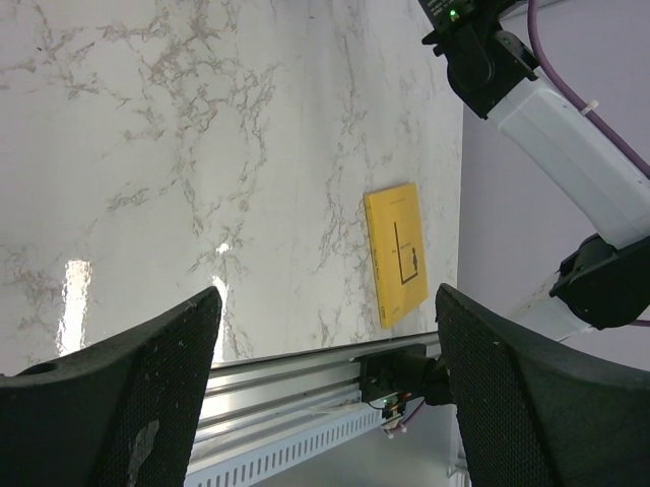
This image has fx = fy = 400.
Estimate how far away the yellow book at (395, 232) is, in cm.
67.6
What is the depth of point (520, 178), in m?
0.854
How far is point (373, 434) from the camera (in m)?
0.620
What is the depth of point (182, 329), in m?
0.111
